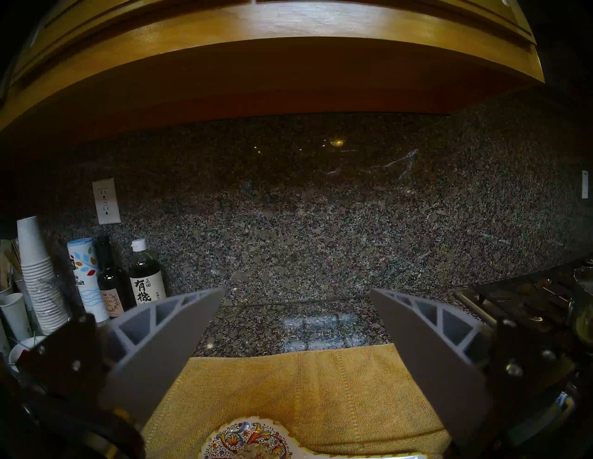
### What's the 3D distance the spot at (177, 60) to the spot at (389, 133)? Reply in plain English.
Between the spot at (177, 60) and the spot at (389, 133), the distance is 447 millimetres.

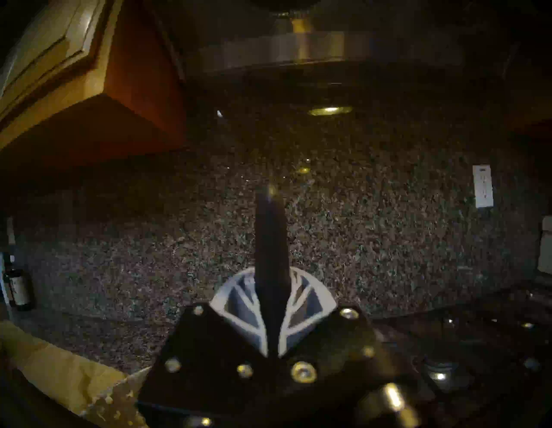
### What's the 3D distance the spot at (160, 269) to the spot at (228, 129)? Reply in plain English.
Between the spot at (160, 269) and the spot at (228, 129), the distance is 393 millimetres.

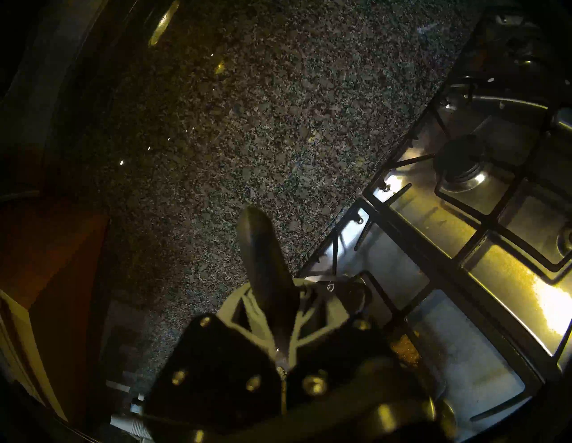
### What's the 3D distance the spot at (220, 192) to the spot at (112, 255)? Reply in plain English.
Between the spot at (220, 192) and the spot at (112, 255), the distance is 318 millimetres.

